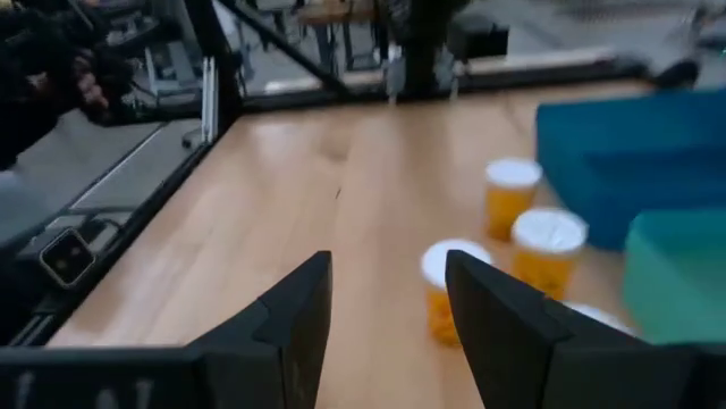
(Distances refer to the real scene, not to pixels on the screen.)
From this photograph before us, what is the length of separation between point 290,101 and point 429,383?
0.55 meters

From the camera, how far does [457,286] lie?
0.324ft

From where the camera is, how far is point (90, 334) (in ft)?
0.98

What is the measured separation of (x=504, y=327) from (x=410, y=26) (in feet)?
1.93

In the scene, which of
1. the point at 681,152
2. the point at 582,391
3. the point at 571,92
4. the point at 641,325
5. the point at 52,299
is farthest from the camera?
the point at 571,92

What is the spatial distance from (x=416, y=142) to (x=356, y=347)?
0.31m

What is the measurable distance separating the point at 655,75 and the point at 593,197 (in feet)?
1.38

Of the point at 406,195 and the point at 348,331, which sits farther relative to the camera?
the point at 406,195

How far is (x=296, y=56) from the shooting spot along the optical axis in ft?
2.12

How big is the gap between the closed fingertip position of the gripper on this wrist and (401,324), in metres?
0.18

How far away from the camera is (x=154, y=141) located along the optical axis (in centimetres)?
63.7

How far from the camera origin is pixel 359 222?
15.07 inches

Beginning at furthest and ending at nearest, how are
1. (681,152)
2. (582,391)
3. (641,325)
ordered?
(681,152) > (641,325) > (582,391)

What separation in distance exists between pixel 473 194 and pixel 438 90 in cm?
26.4

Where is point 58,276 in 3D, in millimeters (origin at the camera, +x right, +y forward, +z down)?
(-264, 310, 62)

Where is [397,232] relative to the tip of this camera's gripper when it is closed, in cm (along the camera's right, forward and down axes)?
(2.4, 25.2, 0.9)

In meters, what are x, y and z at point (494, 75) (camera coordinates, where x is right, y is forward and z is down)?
(0.225, 0.622, -0.222)

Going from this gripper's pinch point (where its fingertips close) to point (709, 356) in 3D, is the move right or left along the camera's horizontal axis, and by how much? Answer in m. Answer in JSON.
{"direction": "right", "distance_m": 0.023}

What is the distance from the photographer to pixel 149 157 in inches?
23.13

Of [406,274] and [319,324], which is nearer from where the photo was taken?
[319,324]

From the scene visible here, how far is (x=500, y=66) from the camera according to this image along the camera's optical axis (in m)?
0.65

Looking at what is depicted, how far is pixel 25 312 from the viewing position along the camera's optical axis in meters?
0.31

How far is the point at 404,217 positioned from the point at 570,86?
0.41 meters

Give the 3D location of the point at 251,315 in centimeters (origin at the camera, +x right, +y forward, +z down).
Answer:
(-2.0, 6.5, 2.0)

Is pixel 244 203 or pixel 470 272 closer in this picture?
pixel 470 272

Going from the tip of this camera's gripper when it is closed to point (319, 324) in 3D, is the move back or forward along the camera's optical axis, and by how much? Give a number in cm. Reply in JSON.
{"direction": "back", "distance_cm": 2.7}

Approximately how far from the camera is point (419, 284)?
0.30 meters
